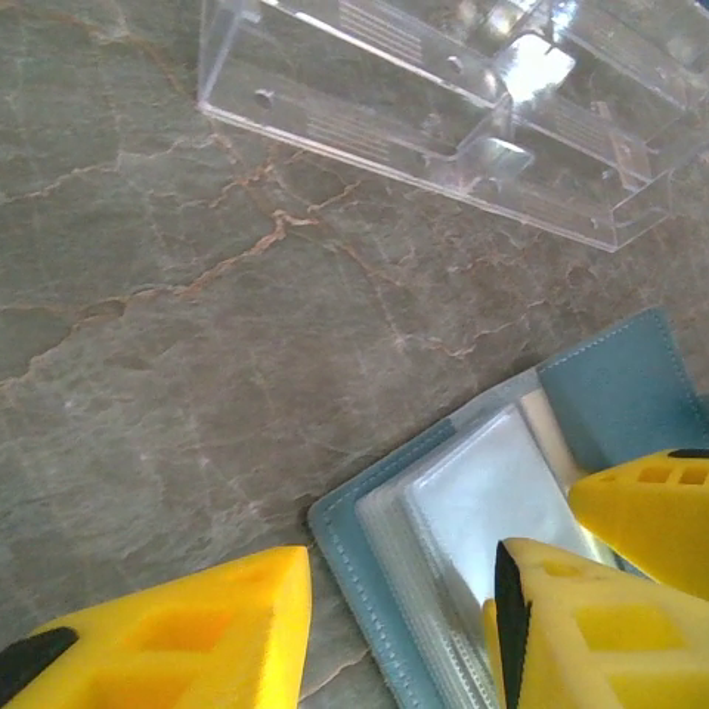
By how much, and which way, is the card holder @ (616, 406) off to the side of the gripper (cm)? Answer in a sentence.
The left-right offset of the card holder @ (616, 406) with respect to the end effector is 8.4 centimetres to the right.
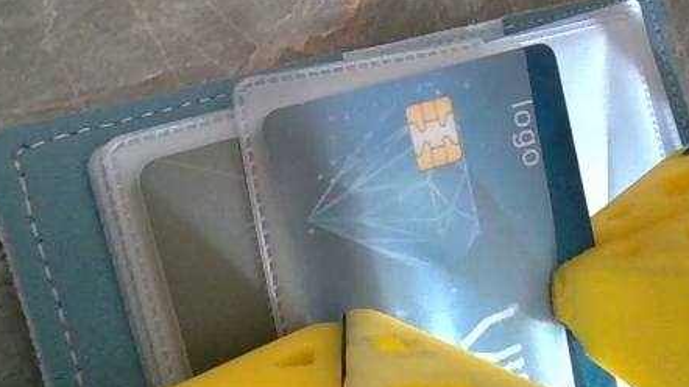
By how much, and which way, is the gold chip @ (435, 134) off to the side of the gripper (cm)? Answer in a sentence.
The left-right offset of the gold chip @ (435, 134) with respect to the end effector is 1.3 centimetres to the right.
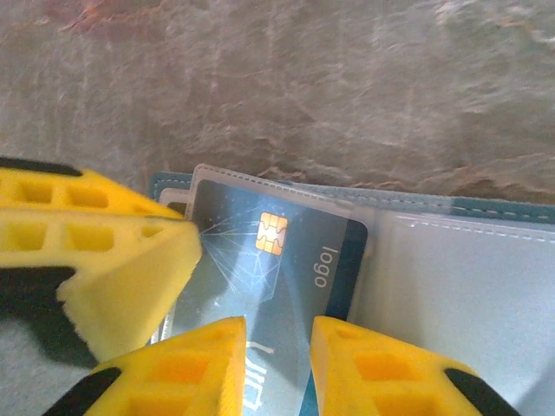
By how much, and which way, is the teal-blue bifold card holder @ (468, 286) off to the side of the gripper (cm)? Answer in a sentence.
The left-right offset of the teal-blue bifold card holder @ (468, 286) with respect to the end effector is 4.2 centimetres to the right.
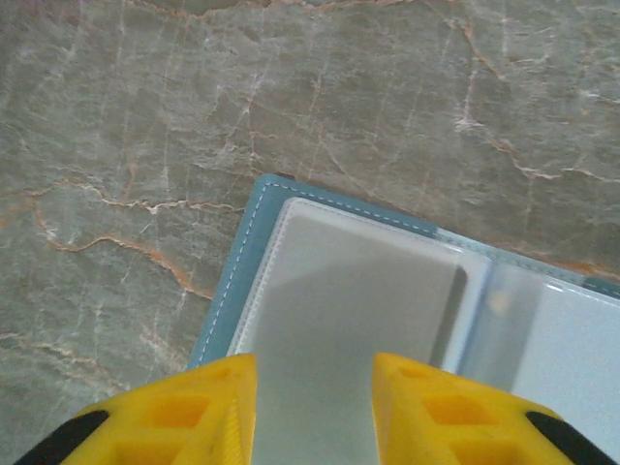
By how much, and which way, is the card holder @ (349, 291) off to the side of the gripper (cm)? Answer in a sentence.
The left-right offset of the card holder @ (349, 291) with respect to the end effector is 1.0 centimetres to the right.
